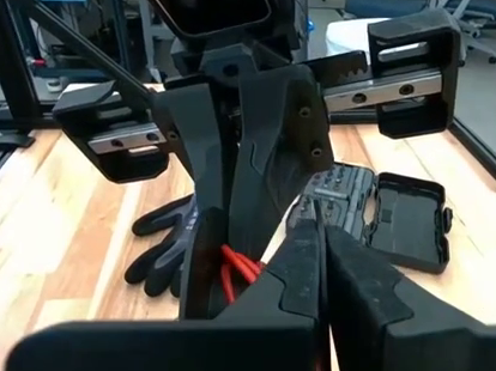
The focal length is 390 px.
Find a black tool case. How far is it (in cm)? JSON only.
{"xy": [409, 229], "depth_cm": 48.0}
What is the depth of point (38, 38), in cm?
229.1
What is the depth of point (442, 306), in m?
0.063
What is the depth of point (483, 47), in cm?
334.9
